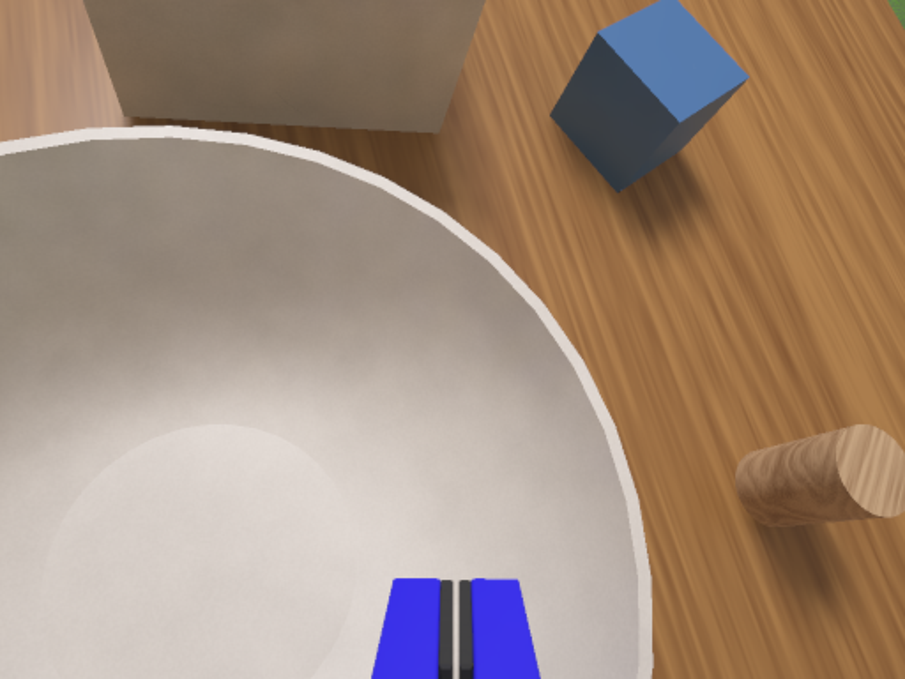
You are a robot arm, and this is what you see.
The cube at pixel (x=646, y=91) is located 0.170 m from the end effector's fingertips.
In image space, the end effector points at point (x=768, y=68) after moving up.
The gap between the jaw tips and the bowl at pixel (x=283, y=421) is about 0.075 m.
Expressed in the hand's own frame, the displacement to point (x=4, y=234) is 0.099 m to the left, 0.065 m up and 0.043 m forward.
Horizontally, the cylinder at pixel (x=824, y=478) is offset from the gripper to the right.
